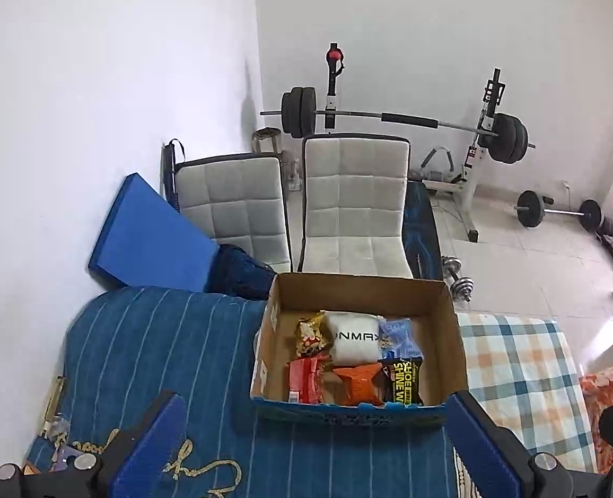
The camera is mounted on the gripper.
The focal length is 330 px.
Question: Let me know the depth of the cardboard box.
Answer: 535 millimetres

Question: Figure out whether the spot at pixel column 506, row 308 or the blue striped blanket at column 311, row 495 is nearer the camera.
Answer: The blue striped blanket at column 311, row 495

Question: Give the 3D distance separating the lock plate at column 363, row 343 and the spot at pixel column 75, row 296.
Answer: No lock plate visible

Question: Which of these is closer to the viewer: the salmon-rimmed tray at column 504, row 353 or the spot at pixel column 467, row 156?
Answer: Salmon-rimmed tray not visible

